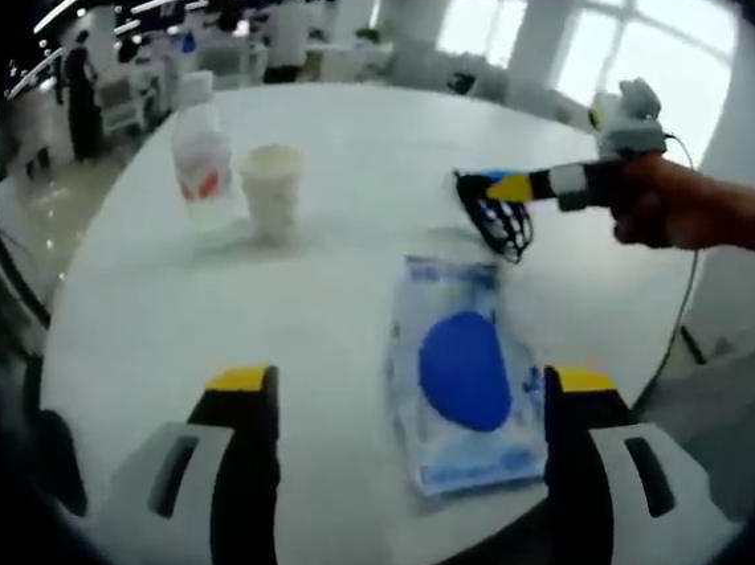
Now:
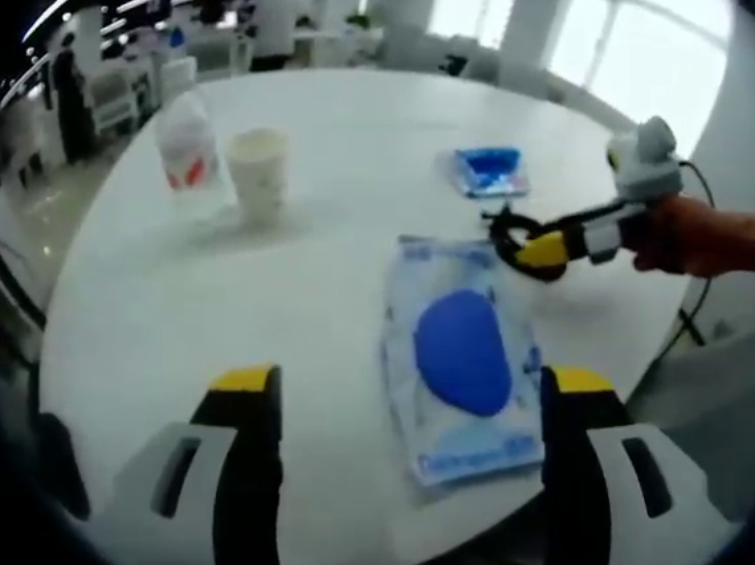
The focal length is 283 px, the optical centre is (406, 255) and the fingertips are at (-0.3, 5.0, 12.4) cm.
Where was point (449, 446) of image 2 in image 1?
[450, 459]
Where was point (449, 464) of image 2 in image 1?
[450, 476]
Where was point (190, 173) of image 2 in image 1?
[204, 186]
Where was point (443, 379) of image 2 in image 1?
[444, 395]
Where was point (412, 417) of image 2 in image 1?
[415, 430]
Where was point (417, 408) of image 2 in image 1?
[420, 422]
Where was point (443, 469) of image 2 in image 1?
[443, 480]
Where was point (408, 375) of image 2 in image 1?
[413, 390]
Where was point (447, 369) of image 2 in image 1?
[448, 386]
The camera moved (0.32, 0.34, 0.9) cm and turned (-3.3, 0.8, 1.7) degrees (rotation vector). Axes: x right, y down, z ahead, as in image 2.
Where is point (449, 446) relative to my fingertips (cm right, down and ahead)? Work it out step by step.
Match in image 1: (450, 459)
Lens distortion: too large to triangulate
Estimated depth ≈ 15.3 cm
Right of the camera ≈ 2.8 cm
Down from the camera ≈ 12.6 cm
From the fingertips = (right, down, depth) − fingertips = (2.8, 12.6, 15.3) − (-0.3, 5.0, 12.4) = (3.1, 7.6, 2.9) cm
Would the fingertips close on that exact spot? no
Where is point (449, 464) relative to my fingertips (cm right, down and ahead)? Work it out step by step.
Match in image 1: (450, 476)
Lens distortion: too large to triangulate
Estimated depth ≈ 14.0 cm
Right of the camera ≈ 2.7 cm
Down from the camera ≈ 13.2 cm
From the fingertips = (right, down, depth) − fingertips = (2.7, 13.2, 14.0) − (-0.3, 5.0, 12.4) = (3.0, 8.2, 1.6) cm
Would the fingertips close on that exact spot? no
